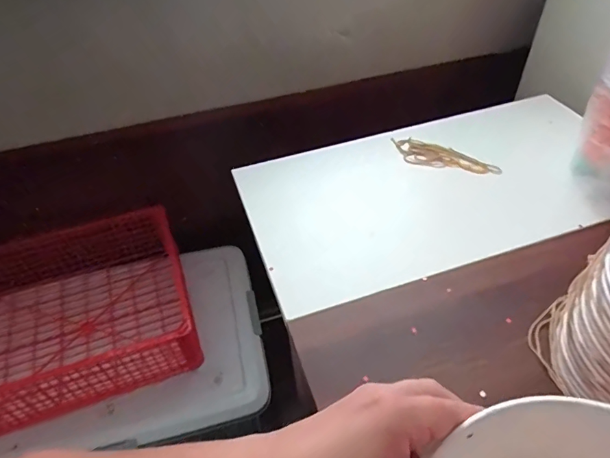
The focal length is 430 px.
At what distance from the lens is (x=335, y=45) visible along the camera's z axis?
1.022 metres

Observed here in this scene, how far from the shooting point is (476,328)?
17.45 inches

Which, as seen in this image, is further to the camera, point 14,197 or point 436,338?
point 14,197

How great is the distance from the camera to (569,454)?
290 millimetres

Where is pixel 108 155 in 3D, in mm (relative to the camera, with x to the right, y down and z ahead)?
(-382, -143, 834)

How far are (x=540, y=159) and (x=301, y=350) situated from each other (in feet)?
1.595

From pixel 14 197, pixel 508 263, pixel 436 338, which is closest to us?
pixel 436 338

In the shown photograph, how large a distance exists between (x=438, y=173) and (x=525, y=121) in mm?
219

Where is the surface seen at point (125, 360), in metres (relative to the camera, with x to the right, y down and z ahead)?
(-0.335, 0.247, 0.801)

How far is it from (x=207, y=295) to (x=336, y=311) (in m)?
0.564

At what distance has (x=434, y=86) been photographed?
105.8cm

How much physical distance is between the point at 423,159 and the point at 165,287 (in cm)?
63.9

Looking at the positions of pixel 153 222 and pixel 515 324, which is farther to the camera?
pixel 153 222

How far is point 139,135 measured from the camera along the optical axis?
823mm

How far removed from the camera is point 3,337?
0.880m

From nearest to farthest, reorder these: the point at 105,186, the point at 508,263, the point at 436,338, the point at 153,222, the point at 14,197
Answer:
the point at 436,338 → the point at 508,263 → the point at 14,197 → the point at 105,186 → the point at 153,222

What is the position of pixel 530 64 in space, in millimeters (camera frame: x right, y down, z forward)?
(466, -340, 883)

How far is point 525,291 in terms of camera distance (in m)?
0.467

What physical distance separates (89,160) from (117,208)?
0.547ft

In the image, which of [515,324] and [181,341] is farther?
[181,341]

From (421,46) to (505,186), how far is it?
1.944 feet

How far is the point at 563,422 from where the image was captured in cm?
29.8

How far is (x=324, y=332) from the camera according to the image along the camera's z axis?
17.51 inches
